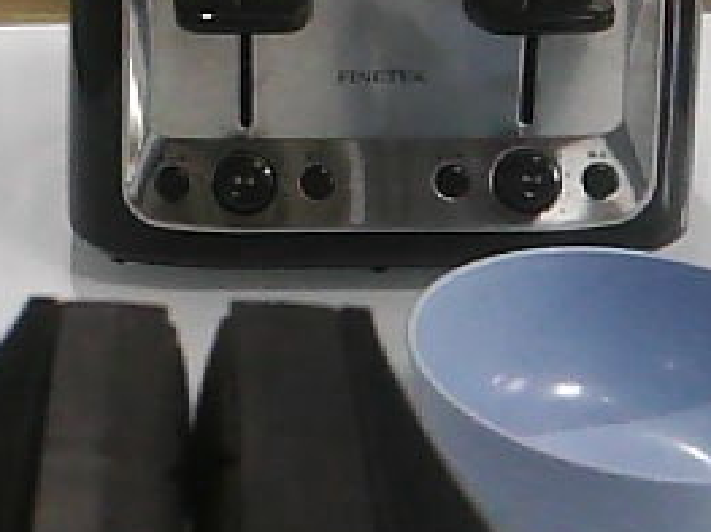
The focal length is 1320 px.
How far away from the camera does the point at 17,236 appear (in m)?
0.606

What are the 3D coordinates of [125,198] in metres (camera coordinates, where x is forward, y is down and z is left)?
(0.549, -0.027, 0.096)

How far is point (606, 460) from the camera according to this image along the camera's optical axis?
0.464 metres

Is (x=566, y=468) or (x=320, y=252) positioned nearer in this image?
(x=566, y=468)

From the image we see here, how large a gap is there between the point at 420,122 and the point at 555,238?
0.074 meters

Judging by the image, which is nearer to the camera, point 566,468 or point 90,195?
point 566,468

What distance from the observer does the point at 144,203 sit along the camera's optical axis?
55.0 centimetres

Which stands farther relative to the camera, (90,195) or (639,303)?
(90,195)

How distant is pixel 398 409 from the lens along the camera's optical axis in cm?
10.2

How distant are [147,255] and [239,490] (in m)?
0.480

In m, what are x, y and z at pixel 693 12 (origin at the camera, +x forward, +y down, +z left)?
(0.544, -0.102, -0.135)

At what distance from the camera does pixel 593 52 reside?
54.0 centimetres

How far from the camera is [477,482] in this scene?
1.307 ft

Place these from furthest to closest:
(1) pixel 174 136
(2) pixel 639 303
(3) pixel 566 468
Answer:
(1) pixel 174 136 → (2) pixel 639 303 → (3) pixel 566 468

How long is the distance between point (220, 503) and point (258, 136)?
46.3 cm

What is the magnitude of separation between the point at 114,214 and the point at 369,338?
0.454m

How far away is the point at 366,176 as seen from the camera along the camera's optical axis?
55.3cm

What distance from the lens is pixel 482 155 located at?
1.826ft

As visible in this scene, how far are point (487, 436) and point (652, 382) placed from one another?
0.117m

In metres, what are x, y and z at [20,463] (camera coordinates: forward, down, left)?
(0.090, 0.013, 0.022)

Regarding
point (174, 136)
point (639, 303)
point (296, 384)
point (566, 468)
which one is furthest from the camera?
point (174, 136)

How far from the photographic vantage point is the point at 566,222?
0.564 m

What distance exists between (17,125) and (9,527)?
67.8 centimetres
